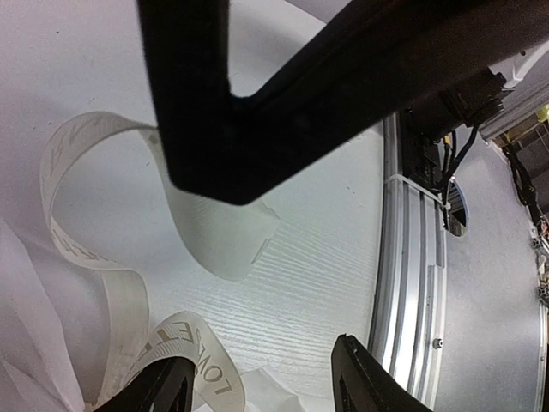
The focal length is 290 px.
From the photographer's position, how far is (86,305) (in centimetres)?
15.1

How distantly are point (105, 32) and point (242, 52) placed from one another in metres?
0.15

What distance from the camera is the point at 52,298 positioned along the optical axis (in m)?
0.14

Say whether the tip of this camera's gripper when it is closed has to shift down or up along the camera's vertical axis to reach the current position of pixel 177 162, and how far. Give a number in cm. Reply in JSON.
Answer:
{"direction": "up", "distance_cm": 5.8}

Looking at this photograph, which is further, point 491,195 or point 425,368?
point 491,195

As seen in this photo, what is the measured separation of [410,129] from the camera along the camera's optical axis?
34.3 cm

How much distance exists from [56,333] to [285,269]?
0.16m

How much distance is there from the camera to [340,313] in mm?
225

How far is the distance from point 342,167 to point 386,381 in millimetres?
244

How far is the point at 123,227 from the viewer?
0.590 feet

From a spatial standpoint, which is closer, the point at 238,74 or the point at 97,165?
the point at 97,165

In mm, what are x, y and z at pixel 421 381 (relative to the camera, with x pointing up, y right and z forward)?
(-173, 148, 216)

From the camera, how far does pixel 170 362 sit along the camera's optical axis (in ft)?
0.24

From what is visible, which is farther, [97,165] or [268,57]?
[268,57]

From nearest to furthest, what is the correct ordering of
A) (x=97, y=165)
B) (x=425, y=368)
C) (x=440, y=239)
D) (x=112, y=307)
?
(x=112, y=307) < (x=97, y=165) < (x=425, y=368) < (x=440, y=239)

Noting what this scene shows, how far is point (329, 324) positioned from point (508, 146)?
0.67 metres

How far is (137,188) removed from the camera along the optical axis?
0.19 m

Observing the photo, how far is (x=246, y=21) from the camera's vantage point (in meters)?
0.32

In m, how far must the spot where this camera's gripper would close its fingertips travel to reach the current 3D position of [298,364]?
0.12

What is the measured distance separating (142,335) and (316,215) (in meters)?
0.17

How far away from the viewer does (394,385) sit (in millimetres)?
59

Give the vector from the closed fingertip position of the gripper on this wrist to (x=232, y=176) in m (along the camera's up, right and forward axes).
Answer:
(0.056, -0.006, -0.048)

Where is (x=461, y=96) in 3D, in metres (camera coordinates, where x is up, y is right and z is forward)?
(0.120, 0.224, 0.271)

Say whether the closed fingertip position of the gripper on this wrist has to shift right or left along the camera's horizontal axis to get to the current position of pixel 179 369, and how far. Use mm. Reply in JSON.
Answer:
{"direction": "left", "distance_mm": 27}

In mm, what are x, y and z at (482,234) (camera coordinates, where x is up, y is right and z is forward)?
(-51, 322, 353)

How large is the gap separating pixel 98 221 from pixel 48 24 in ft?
0.75

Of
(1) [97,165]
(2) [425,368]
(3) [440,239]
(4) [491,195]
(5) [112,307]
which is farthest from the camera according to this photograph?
(4) [491,195]
